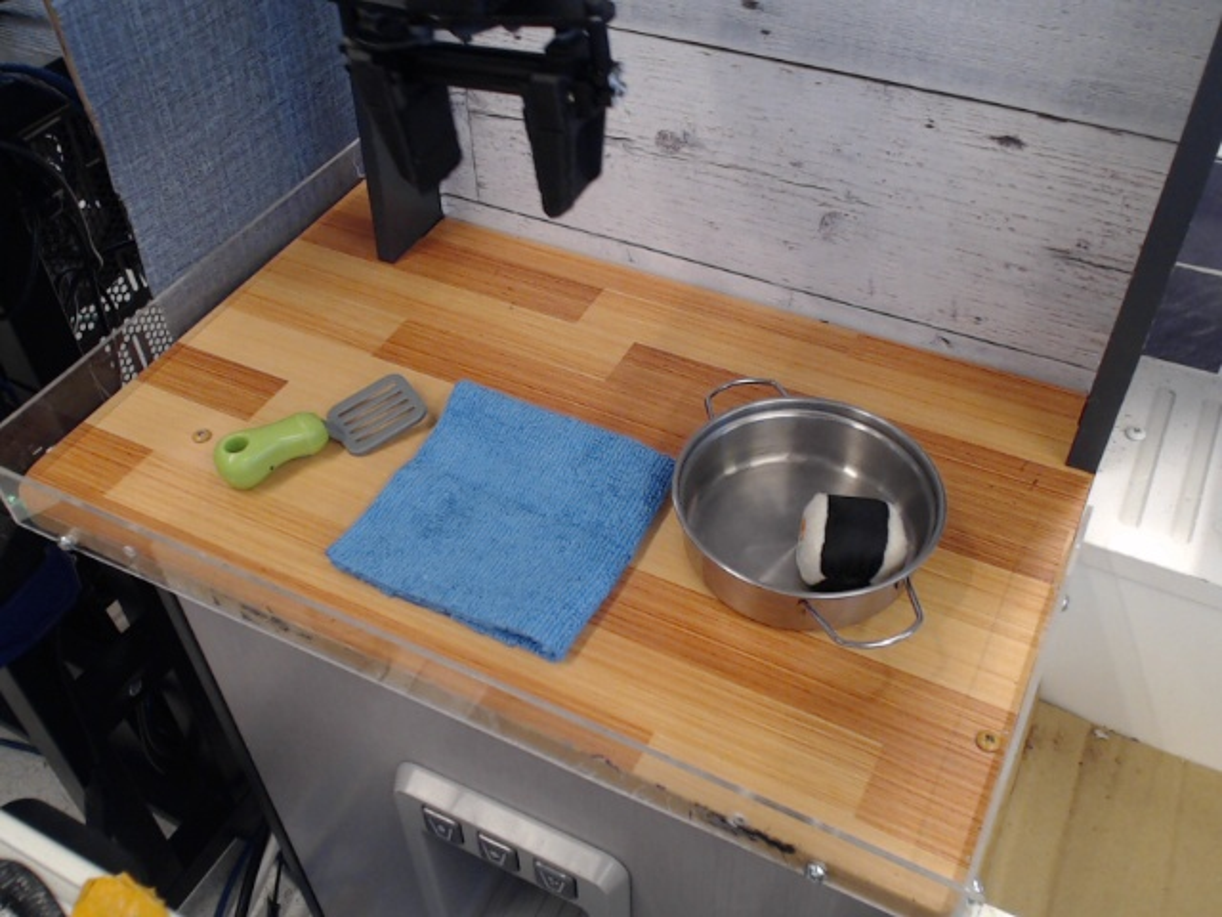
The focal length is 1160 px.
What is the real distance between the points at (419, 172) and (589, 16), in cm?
9.3
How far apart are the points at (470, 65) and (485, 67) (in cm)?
0.6
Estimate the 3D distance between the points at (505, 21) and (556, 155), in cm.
4.2
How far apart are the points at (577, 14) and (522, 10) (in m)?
0.018
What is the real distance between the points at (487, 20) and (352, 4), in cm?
5.4
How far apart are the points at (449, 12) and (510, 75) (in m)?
0.026
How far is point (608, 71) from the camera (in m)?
0.345
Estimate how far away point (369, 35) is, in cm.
37.3
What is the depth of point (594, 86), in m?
0.346
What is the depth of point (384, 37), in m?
0.372
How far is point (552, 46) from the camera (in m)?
0.345
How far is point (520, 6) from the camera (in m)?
0.343
